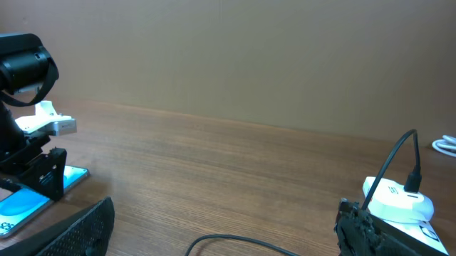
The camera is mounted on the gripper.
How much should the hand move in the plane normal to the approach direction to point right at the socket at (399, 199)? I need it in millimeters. Right 220 mm, down 134 mm.
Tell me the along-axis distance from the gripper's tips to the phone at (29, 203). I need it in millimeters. 184 mm.
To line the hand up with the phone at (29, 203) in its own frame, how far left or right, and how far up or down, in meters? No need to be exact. Left 0.29 m, down 0.17 m.
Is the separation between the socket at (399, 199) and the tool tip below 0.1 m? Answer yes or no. No.
